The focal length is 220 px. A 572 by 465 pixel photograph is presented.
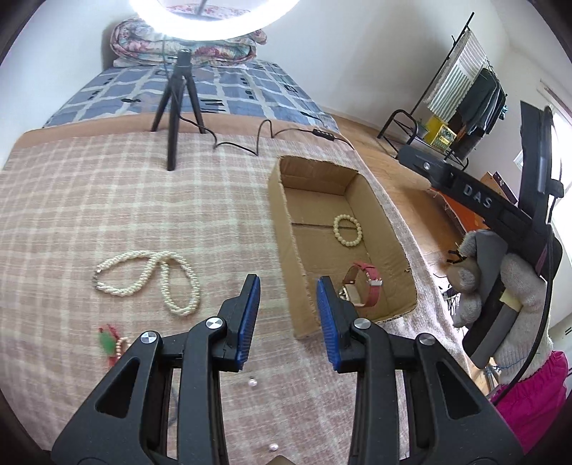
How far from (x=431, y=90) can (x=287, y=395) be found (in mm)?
2093

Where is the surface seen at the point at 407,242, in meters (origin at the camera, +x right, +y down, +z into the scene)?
(0.250, 0.035, 0.410)

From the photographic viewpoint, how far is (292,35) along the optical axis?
1111 mm

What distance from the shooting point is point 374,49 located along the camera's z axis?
1.259 m

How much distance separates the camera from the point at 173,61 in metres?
0.706

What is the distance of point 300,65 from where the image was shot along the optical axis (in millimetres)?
1328

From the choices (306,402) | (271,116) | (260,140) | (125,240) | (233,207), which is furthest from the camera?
(271,116)

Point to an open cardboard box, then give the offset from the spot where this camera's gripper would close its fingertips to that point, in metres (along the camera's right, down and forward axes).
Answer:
[282,215], offset (-0.005, -0.048, 0.146)

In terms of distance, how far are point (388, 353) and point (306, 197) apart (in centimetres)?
33.3

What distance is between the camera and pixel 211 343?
0.068 meters

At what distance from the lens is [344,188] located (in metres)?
0.411

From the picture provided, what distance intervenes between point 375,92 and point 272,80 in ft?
4.085

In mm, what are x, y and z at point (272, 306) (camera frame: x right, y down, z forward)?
(-17, 96, 250)

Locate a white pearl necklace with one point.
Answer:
[143, 278]

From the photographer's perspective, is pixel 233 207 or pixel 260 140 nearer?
pixel 233 207

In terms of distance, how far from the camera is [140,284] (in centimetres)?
20.0

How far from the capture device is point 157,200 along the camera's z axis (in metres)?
0.279

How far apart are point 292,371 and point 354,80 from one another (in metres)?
1.983

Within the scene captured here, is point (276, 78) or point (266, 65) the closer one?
point (276, 78)

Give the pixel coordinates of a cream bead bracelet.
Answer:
[348,231]

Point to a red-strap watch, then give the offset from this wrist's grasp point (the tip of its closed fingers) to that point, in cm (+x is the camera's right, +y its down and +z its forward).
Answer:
[363, 290], offset (10.0, 4.9, 13.6)
